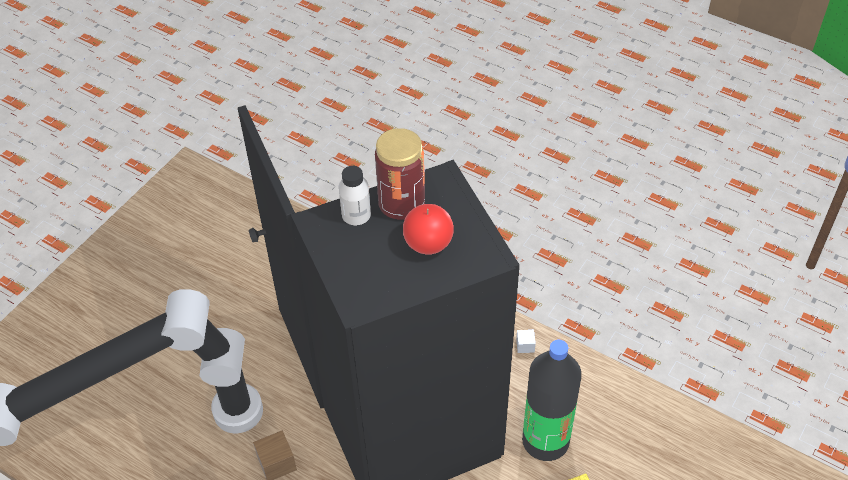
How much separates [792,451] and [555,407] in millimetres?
489

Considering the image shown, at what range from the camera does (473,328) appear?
1.643 metres

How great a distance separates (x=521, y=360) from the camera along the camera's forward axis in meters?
2.148

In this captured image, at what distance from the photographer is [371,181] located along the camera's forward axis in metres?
3.594

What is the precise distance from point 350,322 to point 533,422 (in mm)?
546

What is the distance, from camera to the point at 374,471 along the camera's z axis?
184.9cm

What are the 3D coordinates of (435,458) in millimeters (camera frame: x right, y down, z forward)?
(20, 379, 1908)

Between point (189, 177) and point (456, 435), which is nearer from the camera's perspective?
point (456, 435)

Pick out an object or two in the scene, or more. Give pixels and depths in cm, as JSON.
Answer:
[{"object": "block", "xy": [525, 341], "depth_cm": 213.6}, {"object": "cube", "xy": [275, 455], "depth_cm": 196.5}]

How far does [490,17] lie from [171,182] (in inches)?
77.07

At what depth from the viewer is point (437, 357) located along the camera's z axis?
166.2 cm

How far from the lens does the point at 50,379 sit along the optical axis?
5.858 feet

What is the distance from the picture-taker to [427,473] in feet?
6.358

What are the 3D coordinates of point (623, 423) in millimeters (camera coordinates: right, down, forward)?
(373, 343, 2058)

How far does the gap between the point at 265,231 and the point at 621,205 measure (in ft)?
5.838

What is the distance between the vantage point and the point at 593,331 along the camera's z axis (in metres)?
3.211

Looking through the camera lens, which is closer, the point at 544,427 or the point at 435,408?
the point at 435,408

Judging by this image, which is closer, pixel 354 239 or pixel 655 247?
pixel 354 239
